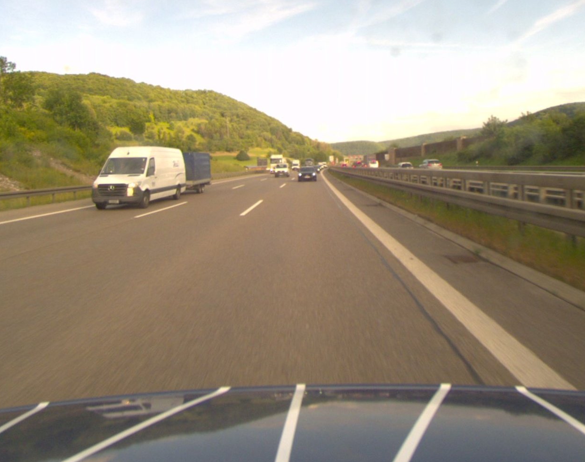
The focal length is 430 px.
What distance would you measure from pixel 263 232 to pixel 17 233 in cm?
686

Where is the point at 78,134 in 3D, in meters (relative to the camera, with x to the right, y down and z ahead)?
(-22.00, -10.03, 43.69)

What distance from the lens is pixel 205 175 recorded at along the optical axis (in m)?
26.8

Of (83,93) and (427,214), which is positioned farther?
(83,93)

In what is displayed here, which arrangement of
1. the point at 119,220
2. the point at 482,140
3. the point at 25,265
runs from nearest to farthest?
the point at 25,265 → the point at 119,220 → the point at 482,140

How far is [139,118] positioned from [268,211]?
54.8m

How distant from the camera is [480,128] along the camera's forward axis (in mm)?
73328

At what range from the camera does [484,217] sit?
7.70 metres

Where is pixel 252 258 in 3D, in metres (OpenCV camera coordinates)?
(-0.71, 0.46, 7.93)

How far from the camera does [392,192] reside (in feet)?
53.8

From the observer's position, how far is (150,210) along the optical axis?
17519mm

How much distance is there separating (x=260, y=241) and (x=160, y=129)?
61842mm

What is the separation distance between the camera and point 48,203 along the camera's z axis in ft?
73.3

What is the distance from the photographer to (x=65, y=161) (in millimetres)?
36731

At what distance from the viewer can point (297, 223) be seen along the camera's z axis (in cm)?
1230

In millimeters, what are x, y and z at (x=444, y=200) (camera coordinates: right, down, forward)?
(3627, -747, 10091)

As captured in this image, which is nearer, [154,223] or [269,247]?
[269,247]

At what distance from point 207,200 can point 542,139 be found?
4050cm

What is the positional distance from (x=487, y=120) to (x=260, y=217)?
69.9 metres

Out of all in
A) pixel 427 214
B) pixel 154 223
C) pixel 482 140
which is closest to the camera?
pixel 427 214

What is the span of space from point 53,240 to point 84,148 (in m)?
36.1

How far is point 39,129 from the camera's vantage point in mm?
41959

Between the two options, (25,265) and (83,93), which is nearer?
(25,265)
